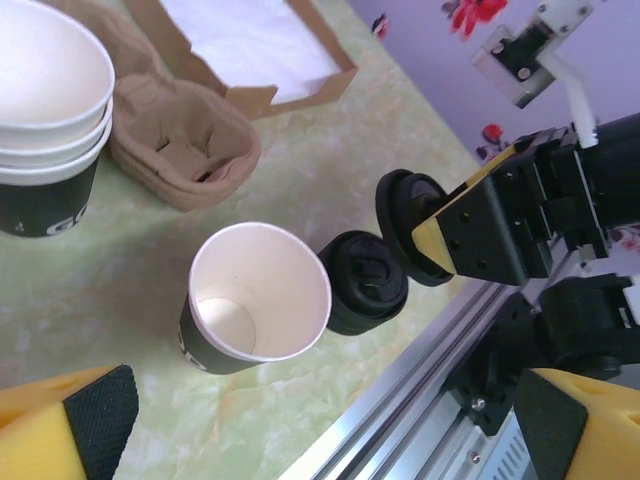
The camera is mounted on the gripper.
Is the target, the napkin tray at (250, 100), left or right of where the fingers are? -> left
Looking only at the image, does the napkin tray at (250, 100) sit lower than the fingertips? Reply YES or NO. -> NO.
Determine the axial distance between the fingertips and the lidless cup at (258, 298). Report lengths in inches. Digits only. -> 7.2
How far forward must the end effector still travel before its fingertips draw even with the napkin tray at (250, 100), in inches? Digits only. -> 13.9
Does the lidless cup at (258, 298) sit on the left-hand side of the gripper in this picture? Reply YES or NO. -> YES.
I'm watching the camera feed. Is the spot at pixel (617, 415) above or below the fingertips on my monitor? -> Below.
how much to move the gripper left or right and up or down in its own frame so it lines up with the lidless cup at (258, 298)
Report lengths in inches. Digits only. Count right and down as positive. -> [-2.1, 4.8]
